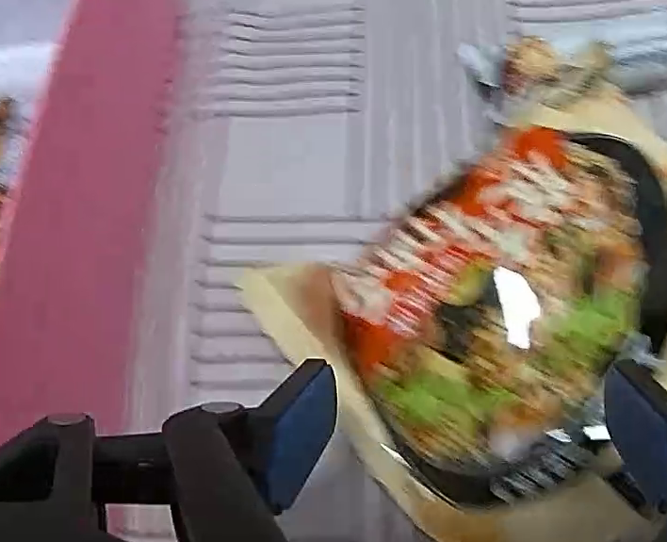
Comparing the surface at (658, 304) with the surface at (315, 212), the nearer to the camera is the surface at (658, 304).
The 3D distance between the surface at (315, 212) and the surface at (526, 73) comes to 0.107 m.
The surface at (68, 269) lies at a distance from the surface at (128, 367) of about 0.062 m.
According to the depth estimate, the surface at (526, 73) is 0.283 m from the camera.
